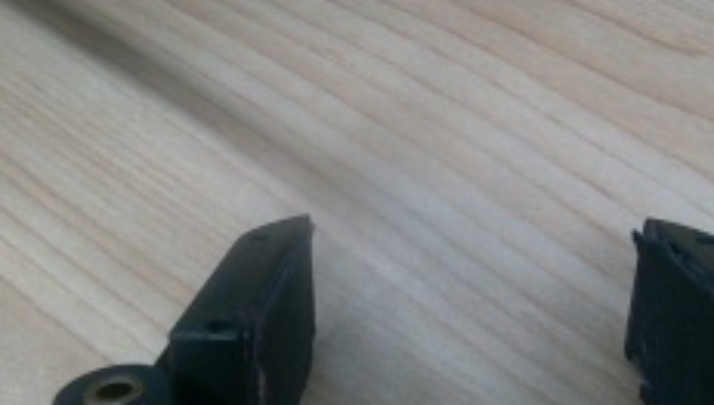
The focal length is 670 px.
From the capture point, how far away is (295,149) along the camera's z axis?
131mm

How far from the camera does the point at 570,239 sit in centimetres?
11.6

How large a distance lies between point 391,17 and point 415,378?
82 millimetres

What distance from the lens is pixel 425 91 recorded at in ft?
0.450

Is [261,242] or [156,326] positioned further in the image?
[156,326]

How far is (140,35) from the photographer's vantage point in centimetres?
15.1

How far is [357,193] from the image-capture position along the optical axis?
12.5cm

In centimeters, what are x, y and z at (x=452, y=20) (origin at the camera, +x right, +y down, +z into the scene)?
(2.1, -4.0, 14.8)

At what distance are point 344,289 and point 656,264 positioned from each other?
0.168 feet

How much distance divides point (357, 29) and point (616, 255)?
73 mm

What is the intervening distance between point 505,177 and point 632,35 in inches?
1.88

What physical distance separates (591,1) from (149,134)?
0.324 ft

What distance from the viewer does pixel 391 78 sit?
0.457ft

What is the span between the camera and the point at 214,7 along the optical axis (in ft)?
0.506

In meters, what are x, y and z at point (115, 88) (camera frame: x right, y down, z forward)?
(-0.049, -0.023, 0.143)

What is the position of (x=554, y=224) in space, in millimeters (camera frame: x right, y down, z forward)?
(36, 4, 118)

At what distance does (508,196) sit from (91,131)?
0.082 metres

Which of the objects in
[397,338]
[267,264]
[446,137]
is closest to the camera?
[267,264]

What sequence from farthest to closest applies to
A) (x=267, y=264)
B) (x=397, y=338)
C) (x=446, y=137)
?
1. (x=446, y=137)
2. (x=397, y=338)
3. (x=267, y=264)

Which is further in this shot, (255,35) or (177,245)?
(255,35)

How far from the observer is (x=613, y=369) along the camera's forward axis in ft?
0.338

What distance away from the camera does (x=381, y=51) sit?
0.144 metres

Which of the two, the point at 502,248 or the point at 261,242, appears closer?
the point at 261,242
